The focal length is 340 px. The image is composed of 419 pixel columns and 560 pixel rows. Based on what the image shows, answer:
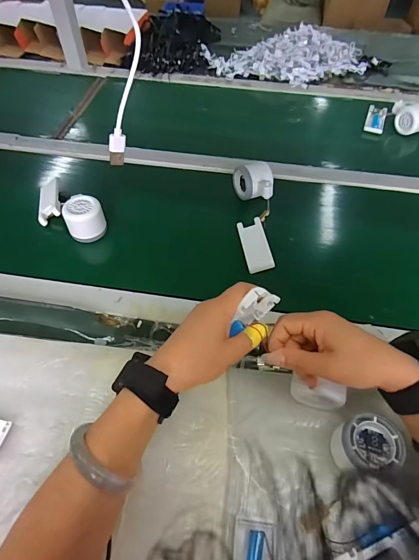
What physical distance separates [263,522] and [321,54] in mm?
1033

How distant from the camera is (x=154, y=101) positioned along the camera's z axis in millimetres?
891

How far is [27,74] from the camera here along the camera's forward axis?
0.995 metres

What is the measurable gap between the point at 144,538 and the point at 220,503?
7.6 centimetres

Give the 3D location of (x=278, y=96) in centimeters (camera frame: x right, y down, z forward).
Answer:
(16.7, -44.3, 83.1)

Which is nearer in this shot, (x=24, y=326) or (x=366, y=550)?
(x=366, y=550)

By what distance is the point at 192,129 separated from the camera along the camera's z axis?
89.5cm

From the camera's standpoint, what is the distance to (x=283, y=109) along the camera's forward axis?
81.5cm

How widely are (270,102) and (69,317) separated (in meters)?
0.690

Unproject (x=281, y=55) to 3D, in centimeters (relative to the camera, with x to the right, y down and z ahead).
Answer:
(18.0, -56.2, 86.1)

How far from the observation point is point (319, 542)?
0.316 m

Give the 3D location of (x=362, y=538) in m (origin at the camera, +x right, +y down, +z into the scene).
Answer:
(0.136, 0.230, 0.307)

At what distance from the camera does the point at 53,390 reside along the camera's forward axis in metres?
0.401

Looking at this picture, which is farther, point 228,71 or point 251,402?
point 228,71

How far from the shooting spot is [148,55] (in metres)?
0.918

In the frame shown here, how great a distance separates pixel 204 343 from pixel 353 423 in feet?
0.578

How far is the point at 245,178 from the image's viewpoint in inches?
23.20

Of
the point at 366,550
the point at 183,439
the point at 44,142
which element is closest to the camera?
the point at 366,550

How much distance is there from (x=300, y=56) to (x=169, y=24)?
0.417 meters

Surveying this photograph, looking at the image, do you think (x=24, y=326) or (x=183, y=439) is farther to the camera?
(x=24, y=326)

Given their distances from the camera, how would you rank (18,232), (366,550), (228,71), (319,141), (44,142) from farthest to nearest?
(228,71)
(319,141)
(44,142)
(18,232)
(366,550)

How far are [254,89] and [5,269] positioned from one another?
0.690 metres

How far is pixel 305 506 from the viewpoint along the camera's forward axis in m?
0.336
